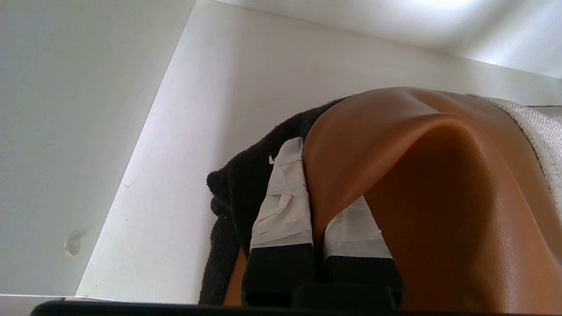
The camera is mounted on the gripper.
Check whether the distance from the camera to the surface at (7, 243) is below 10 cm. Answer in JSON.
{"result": false}
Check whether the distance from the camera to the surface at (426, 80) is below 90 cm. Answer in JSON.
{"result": true}
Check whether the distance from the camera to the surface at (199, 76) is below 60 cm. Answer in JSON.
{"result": true}
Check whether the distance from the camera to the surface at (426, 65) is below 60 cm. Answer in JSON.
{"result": true}
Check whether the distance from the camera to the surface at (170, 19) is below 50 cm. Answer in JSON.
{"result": true}
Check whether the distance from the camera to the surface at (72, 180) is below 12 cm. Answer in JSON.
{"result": false}
